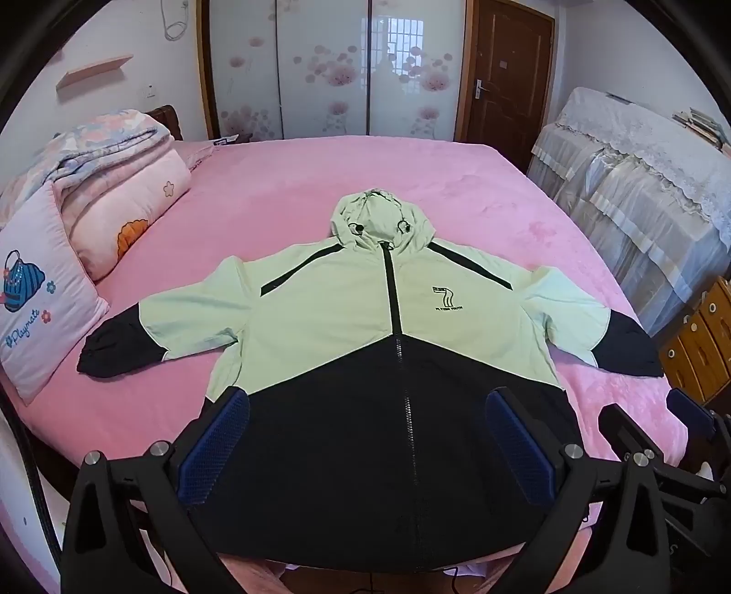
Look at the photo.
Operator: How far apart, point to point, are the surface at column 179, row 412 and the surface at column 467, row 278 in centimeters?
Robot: 54.9 centimetres
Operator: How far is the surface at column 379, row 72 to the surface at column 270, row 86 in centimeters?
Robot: 84.7 centimetres
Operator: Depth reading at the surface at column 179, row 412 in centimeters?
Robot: 32.5 centimetres
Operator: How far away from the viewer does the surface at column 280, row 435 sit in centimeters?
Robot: 31.7 centimetres
